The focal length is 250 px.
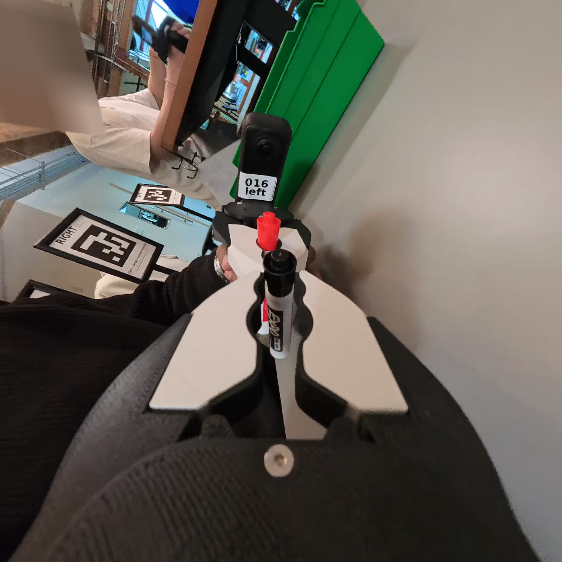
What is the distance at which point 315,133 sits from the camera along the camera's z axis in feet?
1.26

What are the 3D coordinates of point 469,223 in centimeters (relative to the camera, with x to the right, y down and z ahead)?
(11.4, -3.4, 15.2)

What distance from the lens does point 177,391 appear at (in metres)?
0.07

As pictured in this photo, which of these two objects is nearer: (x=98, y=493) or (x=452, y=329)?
(x=98, y=493)

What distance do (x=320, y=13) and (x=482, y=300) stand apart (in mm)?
368

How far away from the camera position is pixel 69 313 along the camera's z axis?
0.36m

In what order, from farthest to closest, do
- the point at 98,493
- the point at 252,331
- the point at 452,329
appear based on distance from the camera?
the point at 452,329
the point at 252,331
the point at 98,493

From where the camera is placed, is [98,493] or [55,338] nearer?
[98,493]

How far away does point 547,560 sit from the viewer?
0.276 feet

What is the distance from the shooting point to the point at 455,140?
183 millimetres

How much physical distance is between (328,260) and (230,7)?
674 mm

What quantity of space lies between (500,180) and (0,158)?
5340 millimetres

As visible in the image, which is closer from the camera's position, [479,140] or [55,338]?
[479,140]

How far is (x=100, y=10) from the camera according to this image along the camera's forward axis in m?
4.33

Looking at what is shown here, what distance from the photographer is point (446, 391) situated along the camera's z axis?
0.224ft

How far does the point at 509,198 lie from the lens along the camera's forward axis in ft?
0.45

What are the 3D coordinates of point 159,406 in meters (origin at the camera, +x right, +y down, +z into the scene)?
(-0.031, 0.032, 0.063)

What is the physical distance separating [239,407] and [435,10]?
39.9 cm

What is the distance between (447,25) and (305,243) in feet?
0.79

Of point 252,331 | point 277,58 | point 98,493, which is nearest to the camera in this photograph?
point 98,493

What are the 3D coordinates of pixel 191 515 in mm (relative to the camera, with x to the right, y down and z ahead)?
(-15, 41, 42)

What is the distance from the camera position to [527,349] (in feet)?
0.36

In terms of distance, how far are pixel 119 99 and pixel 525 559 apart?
153.9 cm
